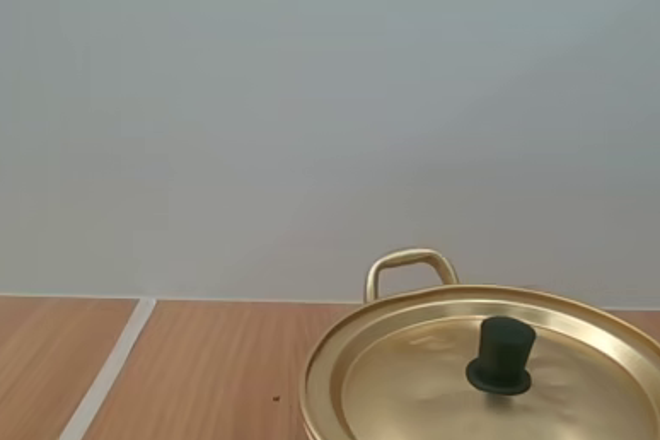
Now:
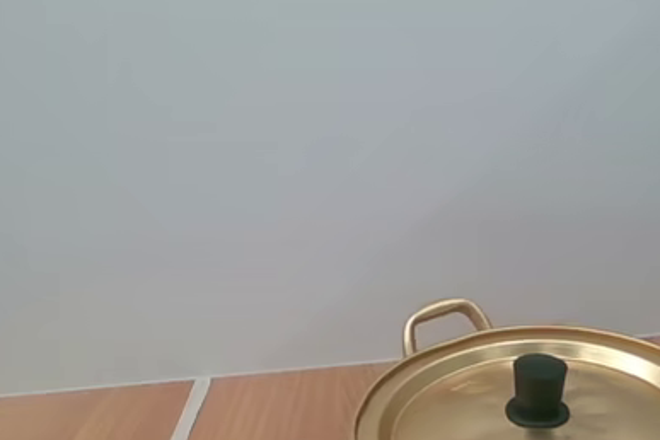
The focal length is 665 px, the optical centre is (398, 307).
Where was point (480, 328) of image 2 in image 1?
[446, 281]
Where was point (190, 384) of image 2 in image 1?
[133, 303]
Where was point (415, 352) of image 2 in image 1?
[376, 299]
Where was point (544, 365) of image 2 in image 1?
[513, 330]
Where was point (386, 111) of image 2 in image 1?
[375, 38]
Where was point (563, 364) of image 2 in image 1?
[532, 331]
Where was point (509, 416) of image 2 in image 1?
[468, 378]
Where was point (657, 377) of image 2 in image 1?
[623, 356]
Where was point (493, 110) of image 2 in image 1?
[489, 53]
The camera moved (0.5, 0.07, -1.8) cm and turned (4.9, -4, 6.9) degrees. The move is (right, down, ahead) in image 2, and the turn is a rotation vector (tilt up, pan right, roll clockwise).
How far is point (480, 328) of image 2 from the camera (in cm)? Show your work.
Match in image 1: (446, 281)
Lens distortion: small
With the camera's turn undone = (446, 281) rotated by (-4.9, 4, -6.9) degrees = (493, 329)
Parallax in x = 493 - 480 = 13 px
Pixels from centre = 493 - 398 = 95 px
Depth = (focal length * move right - pixels from centre * move ahead) / parallax = (665 * 0.5 - 95 * (-1.8)) / 13 = (332.5 - (-171)) / 13 = 503.5 / 13 = 38.7 cm
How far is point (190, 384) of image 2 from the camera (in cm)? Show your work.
Match in image 1: (133, 303)
Lens distortion: small
With the camera's turn undone = (133, 303) rotated by (-4.9, 4, -6.9) degrees = (189, 388)
Parallax in y = 388 - 384 = 4 px, too small to triangulate
Estimated depth ≈ 50.8 cm
